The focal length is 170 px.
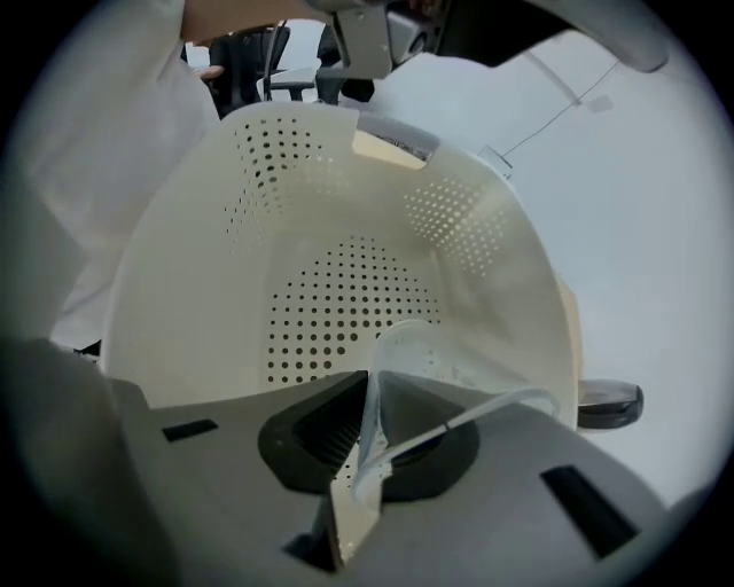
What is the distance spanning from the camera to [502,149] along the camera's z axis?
33.69 inches

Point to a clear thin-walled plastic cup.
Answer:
[459,377]

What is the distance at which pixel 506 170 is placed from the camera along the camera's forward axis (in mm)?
960
